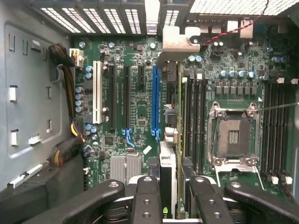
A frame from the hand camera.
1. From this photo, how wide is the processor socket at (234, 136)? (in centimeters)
roughly 7.7 centimetres
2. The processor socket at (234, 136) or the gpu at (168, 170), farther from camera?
the processor socket
